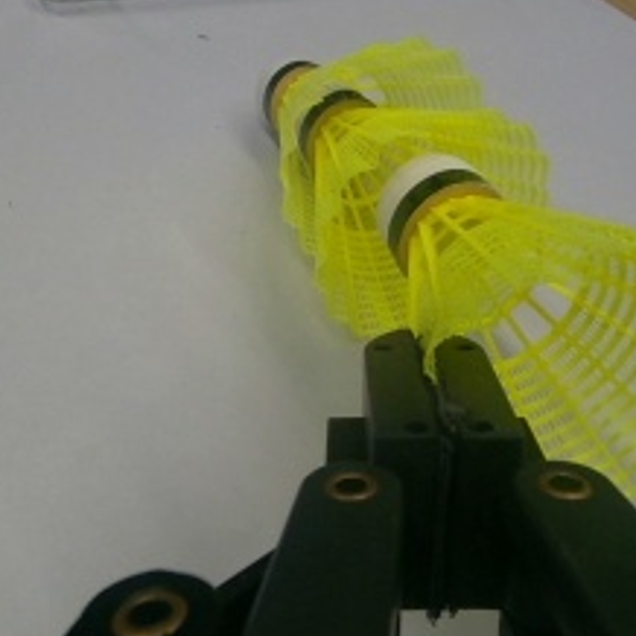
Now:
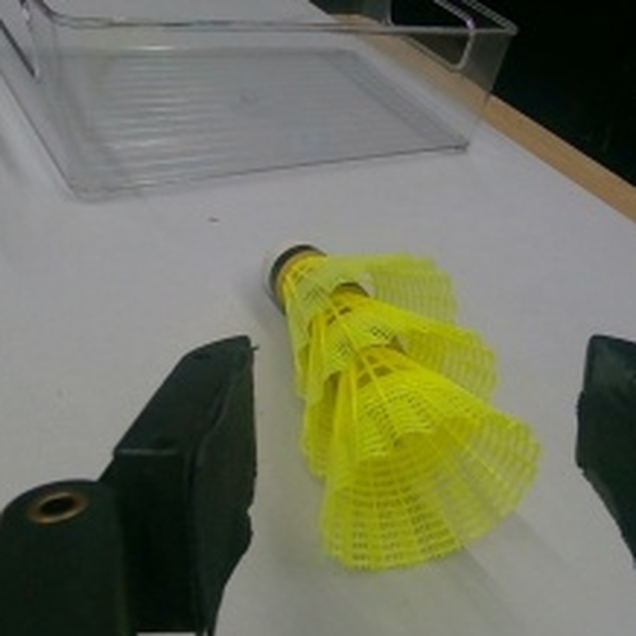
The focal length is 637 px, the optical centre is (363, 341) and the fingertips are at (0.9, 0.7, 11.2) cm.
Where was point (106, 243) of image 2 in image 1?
[77, 56]
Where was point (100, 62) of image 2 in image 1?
out of view
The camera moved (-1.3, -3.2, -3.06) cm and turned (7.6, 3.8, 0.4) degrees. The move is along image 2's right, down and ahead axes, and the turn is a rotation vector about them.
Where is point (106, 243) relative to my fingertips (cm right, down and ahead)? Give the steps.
Match in image 1: (77, 56)
Lens distortion: small
With the camera's turn undone = (77, 56) rotated by (-7.6, -3.8, -0.4) degrees = (39, 147)
Shift in y = 147 − 243 = -96 px
Pixels from centre = 147 − 341 = -194 px
Depth = (focal length × move down − pixels from centre × move ahead) ÷ shift = (637 × (-3.2) − (-194) × (-3.06)) ÷ (-96) = (-2038.4 − 593.64) ÷ (-96) = -2632.04 ÷ (-96) = 27.4 cm
Right of the camera = (x − centre x) × depth ÷ focal length = (106 − 363) × 27.4 ÷ 637 = -11.1 cm
Down from the camera = (y − centre y) × depth ÷ focal length = (243 − 341) × 27.4 ÷ 637 = -4.2 cm
Offset = (right, down, depth) − fingertips = (-11.1, -4.2, 27.4) − (0.9, 0.7, 11.2) = (-12.0, -4.9, 16.2) cm
Between the fingers? no
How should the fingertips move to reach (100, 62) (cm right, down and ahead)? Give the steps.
Match in image 1: out of view, so can't triangulate
Depth ≈ 24.7 cm
Right of the camera = (x − centre x) × depth ÷ focal length = (100 − 363) × 24.7 ÷ 637 = -10.2 cm
Down from the camera = (y − centre y) × depth ÷ focal length = (62 − 341) × 24.7 ÷ 637 = -10.8 cm
Offset = (right, down, depth) − fingertips = (-10.2, -10.8, 24.7) − (0.9, 0.7, 11.2) = (-11.1, -11.5, 13.5) cm
Between the fingers? no
